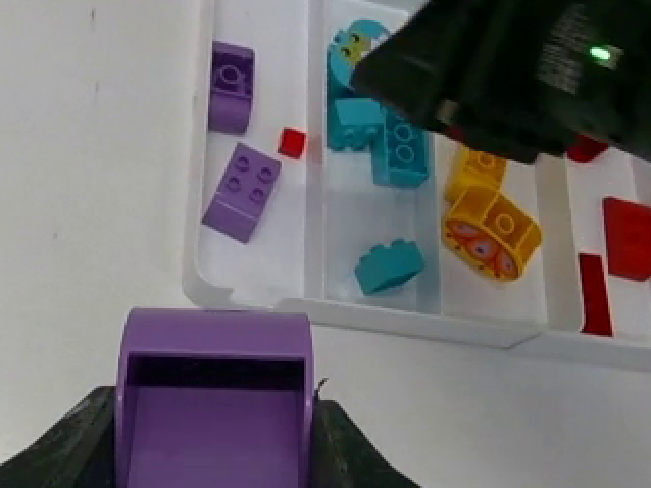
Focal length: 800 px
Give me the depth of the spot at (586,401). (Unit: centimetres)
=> 56.5 centimetres.
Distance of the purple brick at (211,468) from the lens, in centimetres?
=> 12.9 centimetres.
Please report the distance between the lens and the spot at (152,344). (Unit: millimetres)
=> 128 millimetres.
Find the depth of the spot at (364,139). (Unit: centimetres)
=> 55.1 centimetres.
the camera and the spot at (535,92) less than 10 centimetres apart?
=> No.
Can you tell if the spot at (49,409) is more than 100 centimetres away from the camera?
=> No.
